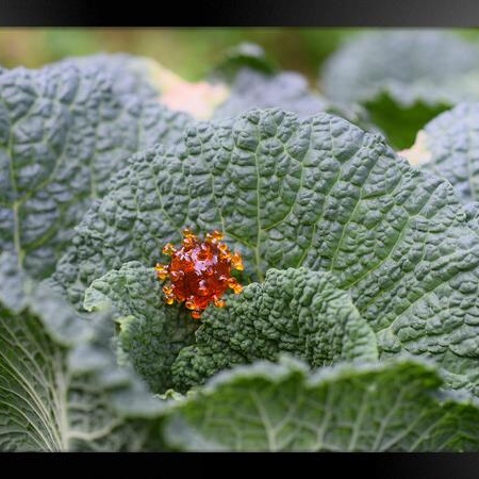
Determine whether the spot at [53, 85] or the red virus model is closer to the camera.
A) the red virus model
B) the spot at [53, 85]
Answer: A
Depth reading at the crinkled green leaf at pixel [309, 228]?
A) 0.50 metres
B) 0.31 metres
Answer: A
Quick one: the spot at [412, 347] nearer the lens than the spot at [60, 136]?
A) Yes
B) No
Answer: A
